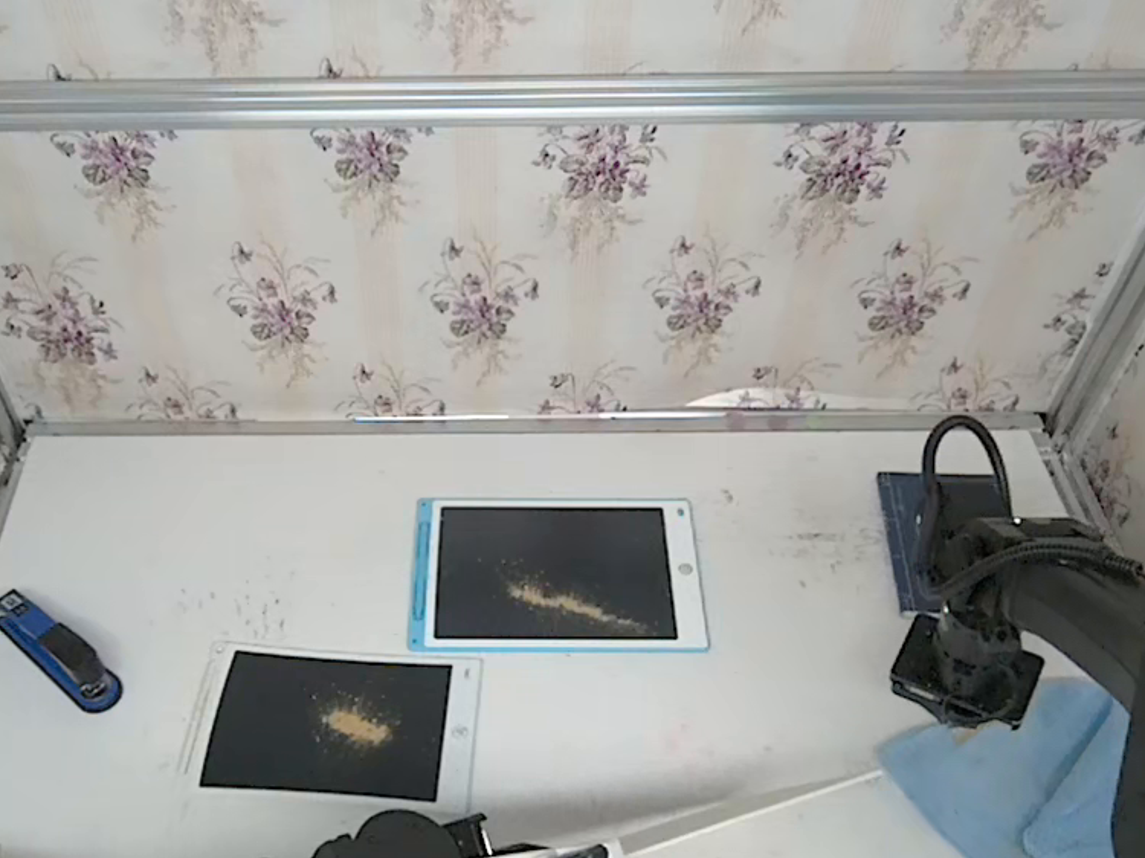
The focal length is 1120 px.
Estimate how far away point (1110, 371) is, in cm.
120.5
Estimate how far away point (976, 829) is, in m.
0.940
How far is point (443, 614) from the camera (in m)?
1.075
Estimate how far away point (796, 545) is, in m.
1.135
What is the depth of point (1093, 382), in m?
1.215
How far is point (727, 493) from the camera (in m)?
1.182
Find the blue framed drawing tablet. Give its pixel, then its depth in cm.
(565, 574), 110.6 cm
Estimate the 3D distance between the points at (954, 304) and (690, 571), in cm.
41.6
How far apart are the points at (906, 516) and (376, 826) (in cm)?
76.5
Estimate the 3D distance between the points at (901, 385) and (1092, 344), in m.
0.197
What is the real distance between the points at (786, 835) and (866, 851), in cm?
6.6
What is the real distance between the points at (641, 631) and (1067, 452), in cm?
59.3
